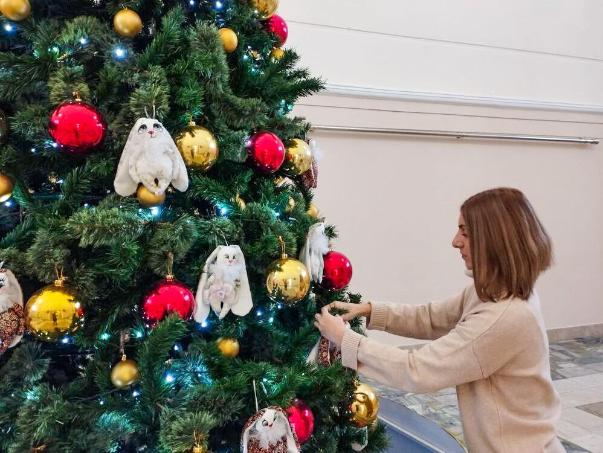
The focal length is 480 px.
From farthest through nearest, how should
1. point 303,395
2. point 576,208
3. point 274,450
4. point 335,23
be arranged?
point 576,208 → point 335,23 → point 303,395 → point 274,450

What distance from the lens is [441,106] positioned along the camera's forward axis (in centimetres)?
296

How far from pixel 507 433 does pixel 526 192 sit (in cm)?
254

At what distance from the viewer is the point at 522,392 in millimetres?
1030

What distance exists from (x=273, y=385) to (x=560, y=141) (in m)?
3.19

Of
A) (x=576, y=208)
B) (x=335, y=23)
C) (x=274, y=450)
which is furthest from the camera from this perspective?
(x=576, y=208)

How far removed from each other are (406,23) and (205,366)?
266 centimetres

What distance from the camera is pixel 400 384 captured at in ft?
3.34

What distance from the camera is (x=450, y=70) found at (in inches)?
118

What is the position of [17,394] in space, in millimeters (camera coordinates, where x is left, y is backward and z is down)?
(444, -750, 263)

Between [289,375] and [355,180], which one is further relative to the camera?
[355,180]

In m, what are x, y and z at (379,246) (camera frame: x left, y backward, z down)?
(-0.47, -2.87, 0.12)

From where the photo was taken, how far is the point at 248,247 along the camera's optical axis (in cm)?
85

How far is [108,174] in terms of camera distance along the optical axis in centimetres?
78

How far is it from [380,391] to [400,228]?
0.97 meters

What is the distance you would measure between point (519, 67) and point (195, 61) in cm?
297

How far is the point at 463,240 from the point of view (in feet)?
3.78

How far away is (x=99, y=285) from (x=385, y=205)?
7.45ft

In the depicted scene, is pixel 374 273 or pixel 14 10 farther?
pixel 374 273

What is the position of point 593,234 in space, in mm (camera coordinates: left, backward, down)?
(-2076, -3404, 54)

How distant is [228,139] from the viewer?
2.84 feet

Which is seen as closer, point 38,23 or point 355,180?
point 38,23

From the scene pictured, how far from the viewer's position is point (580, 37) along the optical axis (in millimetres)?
3348
